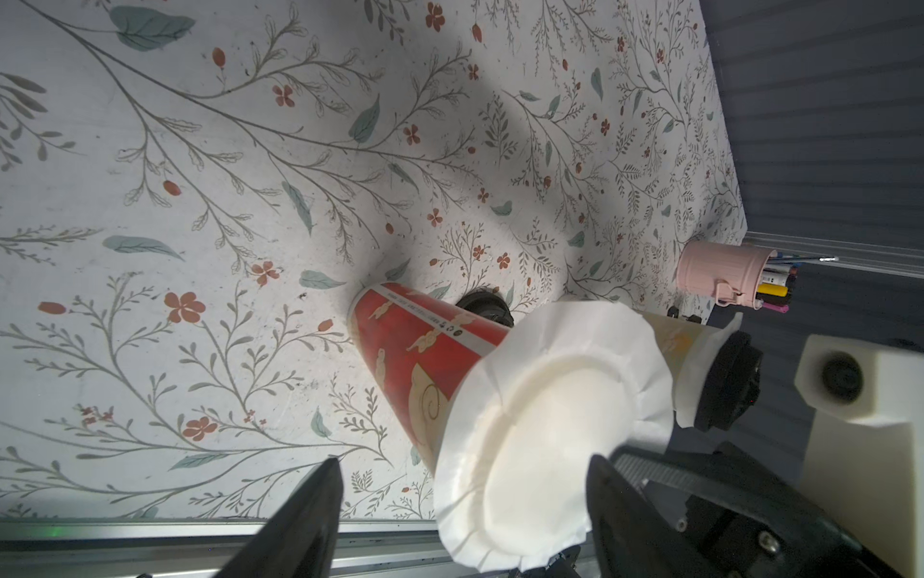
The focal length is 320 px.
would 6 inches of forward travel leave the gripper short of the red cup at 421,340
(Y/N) N
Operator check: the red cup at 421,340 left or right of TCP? left
